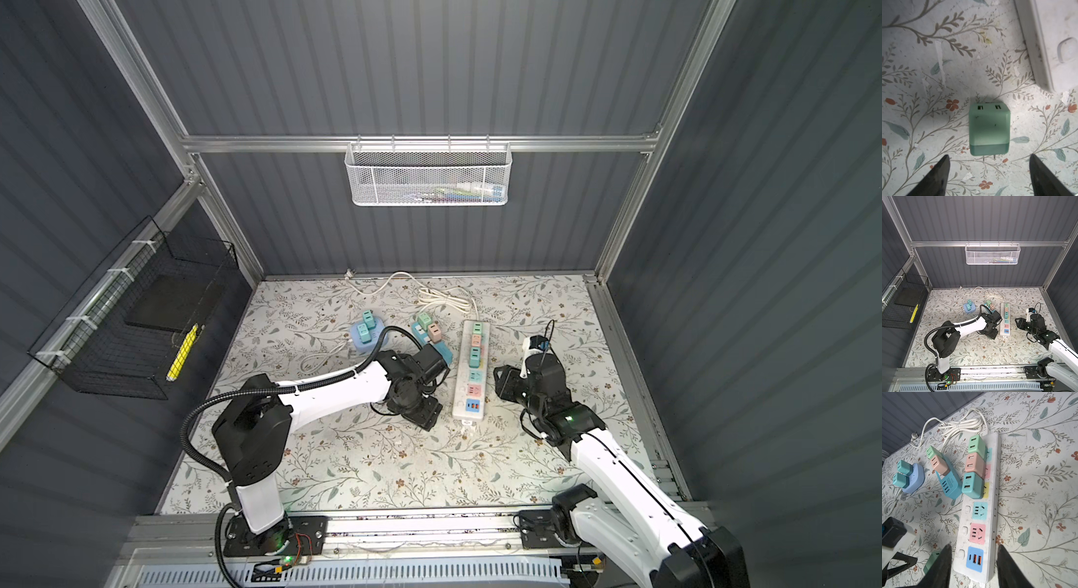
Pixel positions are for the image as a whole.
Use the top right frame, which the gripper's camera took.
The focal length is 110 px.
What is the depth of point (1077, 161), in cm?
16.4
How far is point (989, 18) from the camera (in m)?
0.100
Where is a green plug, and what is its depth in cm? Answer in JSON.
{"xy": [989, 125], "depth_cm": 10.2}
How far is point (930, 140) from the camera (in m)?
0.131
